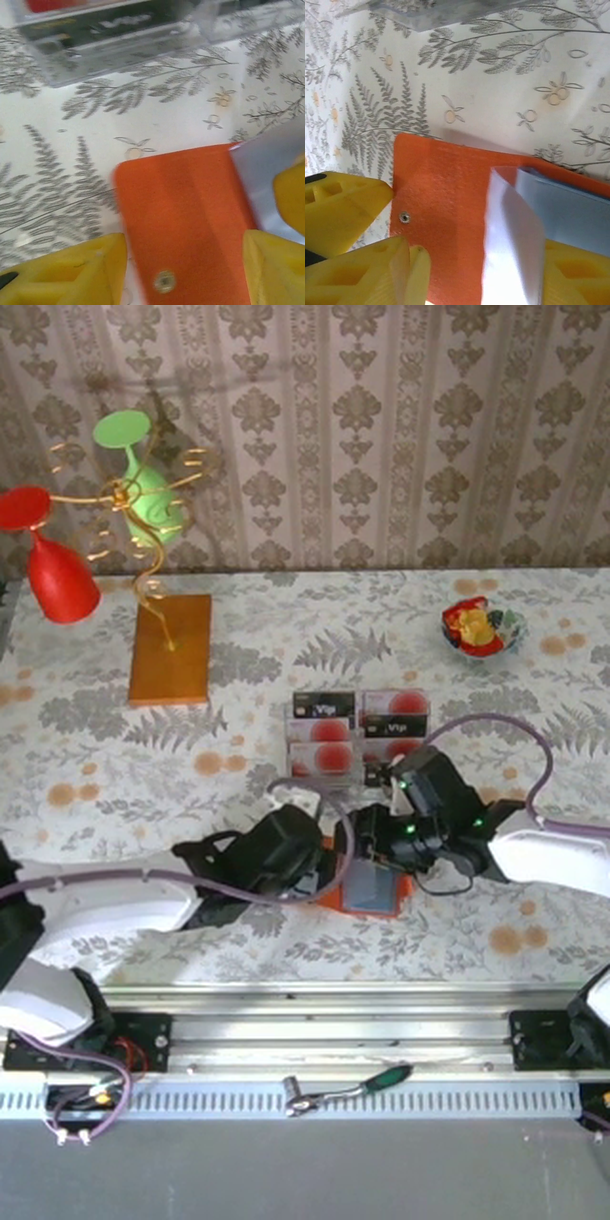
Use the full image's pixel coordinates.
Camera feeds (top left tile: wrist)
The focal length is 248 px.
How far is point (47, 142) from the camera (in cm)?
13.1
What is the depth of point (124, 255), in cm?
9.3
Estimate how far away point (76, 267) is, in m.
0.072
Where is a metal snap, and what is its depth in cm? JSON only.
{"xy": [163, 280], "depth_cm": 12.1}
